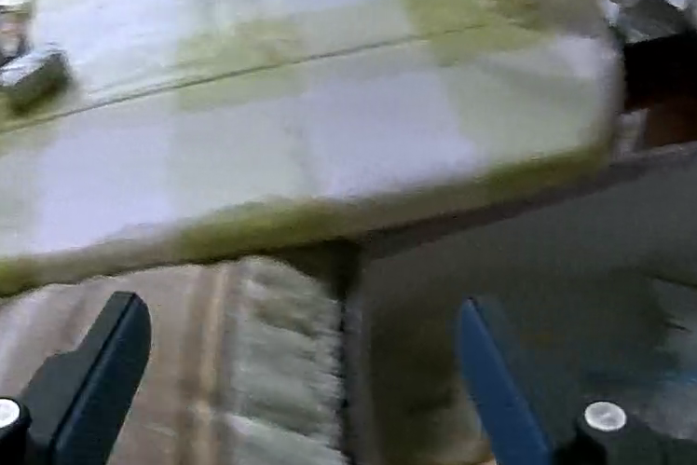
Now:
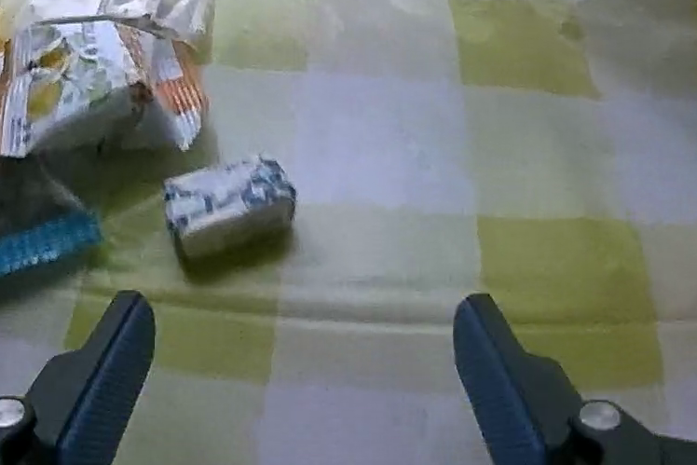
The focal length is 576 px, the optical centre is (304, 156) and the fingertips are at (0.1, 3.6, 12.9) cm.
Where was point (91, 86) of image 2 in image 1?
out of view
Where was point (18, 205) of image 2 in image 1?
out of view
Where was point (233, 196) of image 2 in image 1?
[31, 63]
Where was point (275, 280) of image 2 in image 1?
[61, 102]
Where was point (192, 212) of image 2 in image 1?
[10, 77]
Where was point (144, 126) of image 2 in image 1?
out of view
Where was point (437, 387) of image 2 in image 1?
[145, 123]
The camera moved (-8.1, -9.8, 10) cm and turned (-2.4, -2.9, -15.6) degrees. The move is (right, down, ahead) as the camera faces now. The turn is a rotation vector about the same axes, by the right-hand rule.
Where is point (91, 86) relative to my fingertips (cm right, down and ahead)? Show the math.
In image 1: out of view, so can't triangulate
Depth: about 16.1 cm
Right of the camera: about -6.3 cm
Down from the camera: about -2.1 cm
From the fingertips = (right, down, depth) - fingertips = (-6.3, -2.1, 16.1) - (0.1, 3.6, 12.9) = (-6.4, -5.7, 3.2) cm
Between the fingers? no
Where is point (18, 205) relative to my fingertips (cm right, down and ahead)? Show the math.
In image 1: out of view, so can't triangulate
Depth: about 14.8 cm
Right of the camera: about -8.1 cm
Down from the camera: about 1.4 cm
From the fingertips = (right, down, depth) - fingertips = (-8.1, 1.4, 14.8) - (0.1, 3.6, 12.9) = (-8.2, -2.2, 1.9) cm
Between the fingers? no
